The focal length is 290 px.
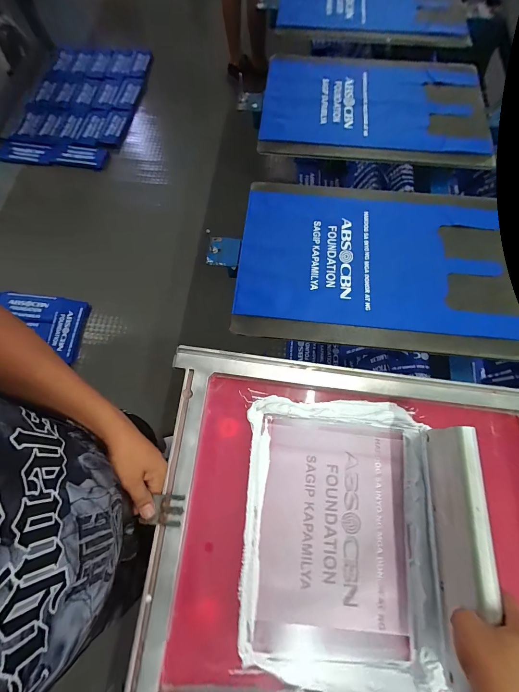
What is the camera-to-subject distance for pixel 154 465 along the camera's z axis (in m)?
0.401

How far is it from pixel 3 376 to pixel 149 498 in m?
0.232

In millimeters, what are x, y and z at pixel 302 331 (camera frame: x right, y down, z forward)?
(87, -29, 582)

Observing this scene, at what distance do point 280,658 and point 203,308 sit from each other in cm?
156.4

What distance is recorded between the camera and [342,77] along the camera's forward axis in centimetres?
82.0

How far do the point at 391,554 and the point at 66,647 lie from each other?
1.359 feet

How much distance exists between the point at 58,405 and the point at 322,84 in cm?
101.6

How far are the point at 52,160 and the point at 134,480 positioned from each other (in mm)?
2203

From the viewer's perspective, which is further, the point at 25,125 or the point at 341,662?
the point at 25,125

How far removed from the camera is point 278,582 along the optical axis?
0.411 meters

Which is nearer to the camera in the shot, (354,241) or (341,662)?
(341,662)

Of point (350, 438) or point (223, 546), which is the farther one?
point (350, 438)

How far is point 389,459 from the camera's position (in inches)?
18.70

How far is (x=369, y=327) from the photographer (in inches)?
22.85

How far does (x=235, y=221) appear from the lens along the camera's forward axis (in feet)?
6.319

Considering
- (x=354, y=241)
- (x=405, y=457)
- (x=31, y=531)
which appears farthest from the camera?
(x=354, y=241)

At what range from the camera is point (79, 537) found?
0.882 feet

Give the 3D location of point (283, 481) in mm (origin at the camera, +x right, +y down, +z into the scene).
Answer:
(38, 213, 456)

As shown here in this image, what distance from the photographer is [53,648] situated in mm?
223

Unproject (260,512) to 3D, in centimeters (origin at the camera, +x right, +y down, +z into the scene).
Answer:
(0.2, 25.0, 43.7)

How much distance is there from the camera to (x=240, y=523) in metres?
0.433

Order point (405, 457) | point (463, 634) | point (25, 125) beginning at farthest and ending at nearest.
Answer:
point (25, 125), point (405, 457), point (463, 634)

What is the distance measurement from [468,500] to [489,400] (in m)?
0.224
